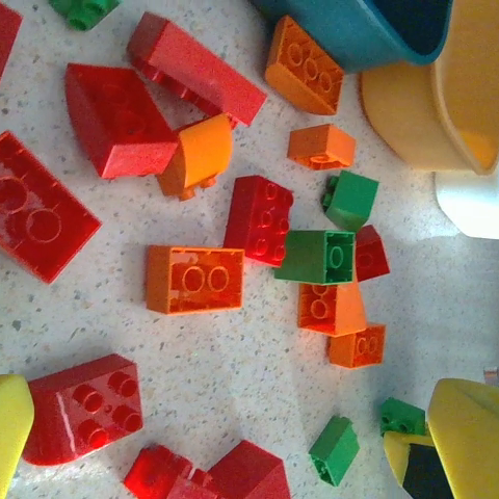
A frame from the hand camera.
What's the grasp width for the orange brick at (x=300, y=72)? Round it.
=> About 4 cm, judging by the image.
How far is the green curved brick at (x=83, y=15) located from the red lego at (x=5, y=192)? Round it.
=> Estimated: 8 cm.
